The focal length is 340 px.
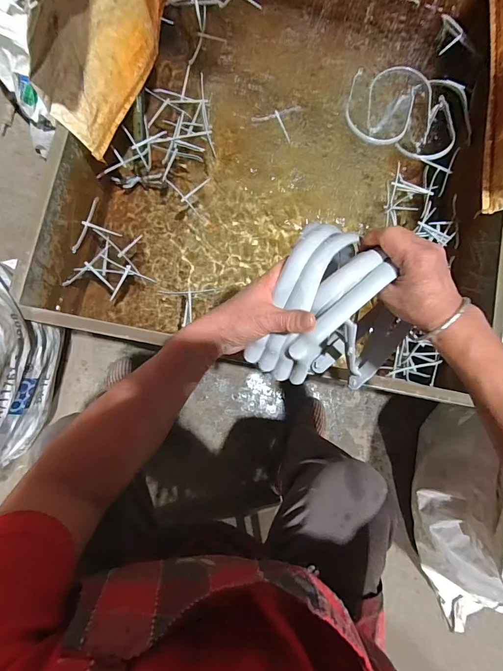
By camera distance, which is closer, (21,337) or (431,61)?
(21,337)

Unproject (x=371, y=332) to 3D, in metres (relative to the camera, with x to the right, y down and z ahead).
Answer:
(0.159, -0.004, 0.453)

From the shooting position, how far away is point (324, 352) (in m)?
0.48

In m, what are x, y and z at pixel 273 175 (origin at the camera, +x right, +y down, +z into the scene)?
(0.048, -0.345, 0.739)

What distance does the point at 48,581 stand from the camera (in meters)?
0.21

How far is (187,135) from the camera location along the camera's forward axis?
0.73 metres

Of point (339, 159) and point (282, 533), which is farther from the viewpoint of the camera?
point (339, 159)

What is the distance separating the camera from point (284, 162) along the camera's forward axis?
2.461 feet

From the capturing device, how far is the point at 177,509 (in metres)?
0.79

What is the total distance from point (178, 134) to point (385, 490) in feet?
2.47

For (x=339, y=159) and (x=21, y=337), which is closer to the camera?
(x=21, y=337)

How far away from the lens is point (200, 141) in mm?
744

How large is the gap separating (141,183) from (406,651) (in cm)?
124.0

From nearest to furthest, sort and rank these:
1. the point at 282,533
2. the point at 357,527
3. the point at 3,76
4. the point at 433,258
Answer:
the point at 433,258 → the point at 357,527 → the point at 282,533 → the point at 3,76

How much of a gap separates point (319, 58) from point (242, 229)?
0.42 m

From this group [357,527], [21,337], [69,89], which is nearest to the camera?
[357,527]

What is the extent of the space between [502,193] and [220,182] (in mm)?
573

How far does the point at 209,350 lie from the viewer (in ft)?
1.12

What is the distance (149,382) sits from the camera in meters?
0.32

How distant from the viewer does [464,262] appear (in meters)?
0.76

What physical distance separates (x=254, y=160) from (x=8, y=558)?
767 mm

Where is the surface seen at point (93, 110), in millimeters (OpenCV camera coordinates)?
(-282, -401, 611)

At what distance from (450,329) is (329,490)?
0.707ft
